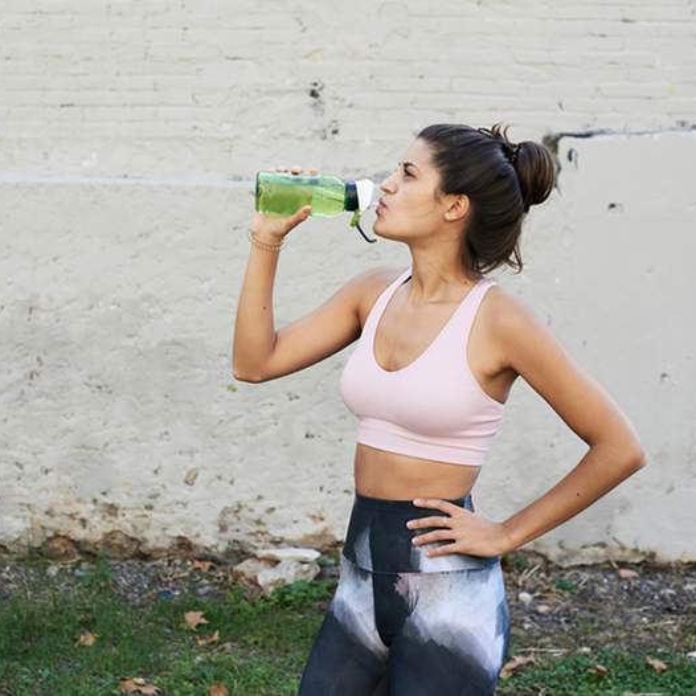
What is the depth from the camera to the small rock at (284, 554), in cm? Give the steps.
Edge pixels: (254, 553), (321, 556)
True size across the line of sight ~ 28.2 cm
Apparent size = sqrt((321 - 254)**2 + (556 - 553)**2) = 67 px
Focal length ~ 1380 px
Distance from the camera = focal length * true size / apparent size = 1380 * 28.2 / 67 = 580.8 cm
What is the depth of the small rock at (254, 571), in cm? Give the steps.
Edge pixels: (235, 565), (269, 571)
True size across the line of sight ~ 14.5 cm
Apparent size = sqrt((269 - 235)**2 + (571 - 565)**2) = 35 px
Distance from the camera = focal length * true size / apparent size = 1380 * 14.5 / 35 = 571.7 cm
